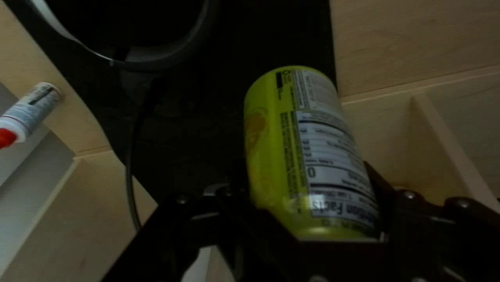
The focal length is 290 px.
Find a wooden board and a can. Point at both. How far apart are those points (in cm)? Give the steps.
Wooden board: at (407, 41), depth ≈ 36.4 cm
Can: at (311, 187), depth ≈ 11.3 cm
Gap in the image plane ≈ 22.8 cm
Depth gap = 36.4 − 11.3 = 25.1 cm
Total distance = √(gap in the image plane² + depth gap²) = √(22.8² + 25.1²) = 33.9 cm
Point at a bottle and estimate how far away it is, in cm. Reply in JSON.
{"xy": [26, 114], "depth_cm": 40.1}
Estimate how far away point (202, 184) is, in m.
0.576
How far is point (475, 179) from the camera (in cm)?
30.3
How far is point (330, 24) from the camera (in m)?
0.359
